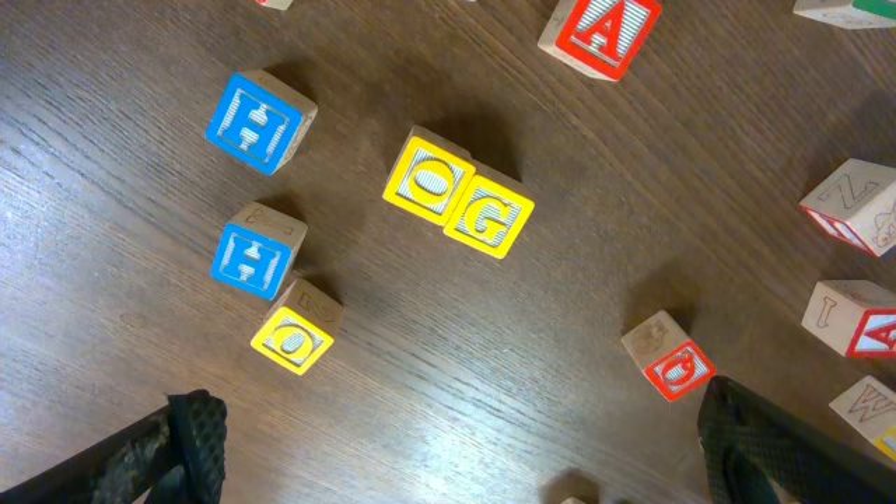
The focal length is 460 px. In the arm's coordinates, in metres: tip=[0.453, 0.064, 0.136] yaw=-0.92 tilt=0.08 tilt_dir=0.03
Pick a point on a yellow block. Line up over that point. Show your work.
Yellow block: at (493, 212)
Going straight down, the gripper lands at: (435, 229)
Gap right in the image ≈ 0.025 m
Gap up in the image ≈ 0.008 m
Image right, in the arm's axes = (cos(yaw), sin(yaw)) = (cos(-0.92), sin(-0.92)) = (0.606, -0.796)
Image up, in the arm's axes = (-sin(yaw), cos(yaw)) = (0.796, 0.606)
Move = gap right * image right + gap up * image up = 0.025 * (0.606, -0.796) + 0.008 * (0.796, 0.606) = (0.022, -0.015) m
Goal = tip + move = (0.453, 0.064) + (0.022, -0.015) = (0.475, 0.049) m
Length of the move = sqrt(0.022^2 + (-0.015)^2) = 0.027 m
Lined up before moving (within 0.02 m)? 0.027 >= 0.02, so no
